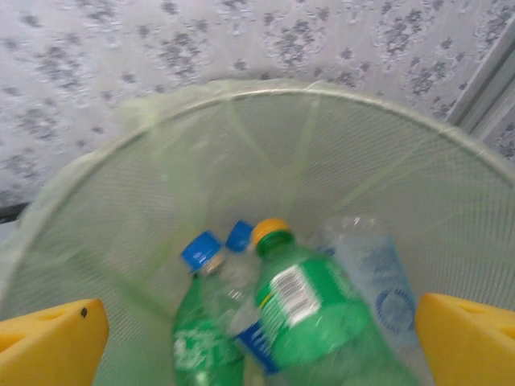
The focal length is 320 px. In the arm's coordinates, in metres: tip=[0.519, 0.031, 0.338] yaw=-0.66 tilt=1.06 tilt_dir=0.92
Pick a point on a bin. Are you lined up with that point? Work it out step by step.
Bin: pixel (242, 92)
Going straight down, the gripper lands at: (266, 372)
Gap right in the image ~ -0.010 m
Gap up in the image ~ 0.140 m
Image right, in the arm's axes = (cos(yaw), sin(yaw)) = (cos(-0.66), sin(-0.66)) = (0.790, -0.613)
Image up, in the arm's axes = (-sin(yaw), cos(yaw)) = (0.613, 0.790)
Move = gap right * image right + gap up * image up = -0.010 * (0.790, -0.613) + 0.140 * (0.613, 0.790) = (0.078, 0.117) m
Goal = tip + move = (0.519, 0.031) + (0.078, 0.117) = (0.597, 0.148) m
Length of the move = sqrt(0.078**2 + 0.117**2) = 0.141 m
Lined up (within 0.02 m)? 0.141 >= 0.02, so no
